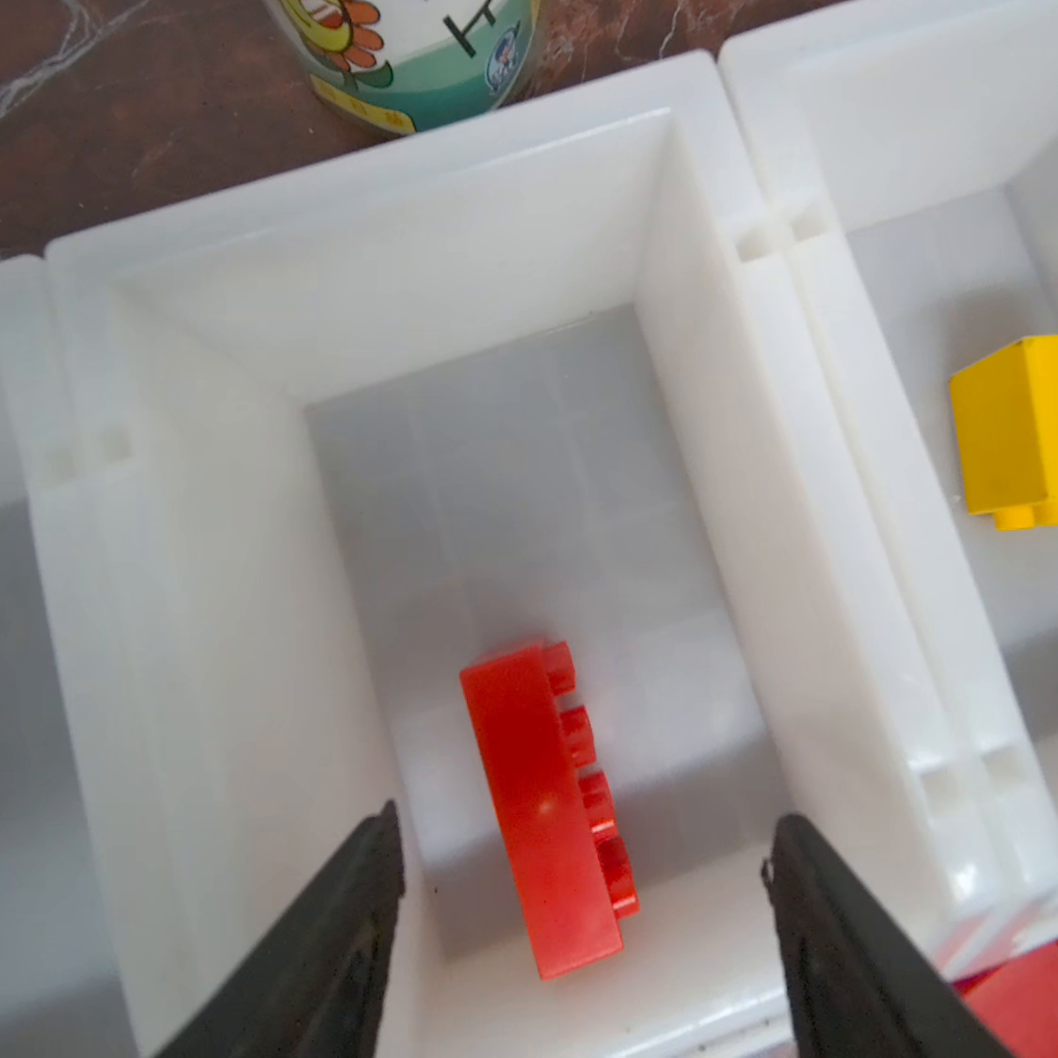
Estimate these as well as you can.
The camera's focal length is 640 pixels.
To reach the red lego at (553, 805), the yellow lego at (1055, 405) would have to move horizontally in the image, toward the left.
In image terms, the vertical direction the yellow lego at (1055, 405) must move to reach the red lego at (553, 805) is down.
